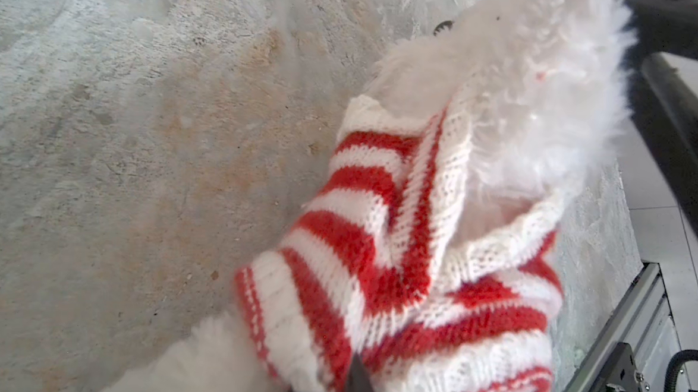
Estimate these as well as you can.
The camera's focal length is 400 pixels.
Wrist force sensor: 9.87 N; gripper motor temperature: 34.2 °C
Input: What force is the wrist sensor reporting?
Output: The wrist force sensor reads 9.87 N.
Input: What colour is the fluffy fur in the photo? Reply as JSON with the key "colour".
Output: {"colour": "white"}
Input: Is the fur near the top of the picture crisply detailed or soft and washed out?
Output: It looks soft and washed out.
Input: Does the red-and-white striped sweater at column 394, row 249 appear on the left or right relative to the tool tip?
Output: right
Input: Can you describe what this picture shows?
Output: A fluffy, furry figure dressed in a striped knitted garment is seen close up against a mottled grey and brown surface, with dark and metallic frame parts at the right.
